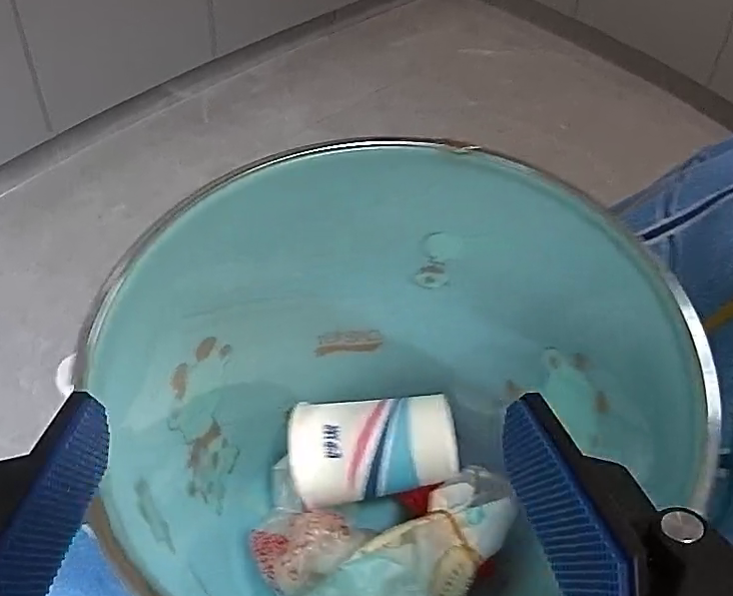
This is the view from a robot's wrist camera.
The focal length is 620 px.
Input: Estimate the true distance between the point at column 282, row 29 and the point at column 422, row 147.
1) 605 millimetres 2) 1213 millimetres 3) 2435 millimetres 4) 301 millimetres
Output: 2
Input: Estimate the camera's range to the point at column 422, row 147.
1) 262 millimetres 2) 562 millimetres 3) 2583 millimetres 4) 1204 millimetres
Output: 1
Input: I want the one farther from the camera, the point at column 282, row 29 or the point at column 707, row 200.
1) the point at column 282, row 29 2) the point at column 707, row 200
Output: 1
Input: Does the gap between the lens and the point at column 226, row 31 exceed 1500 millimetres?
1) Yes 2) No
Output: 2
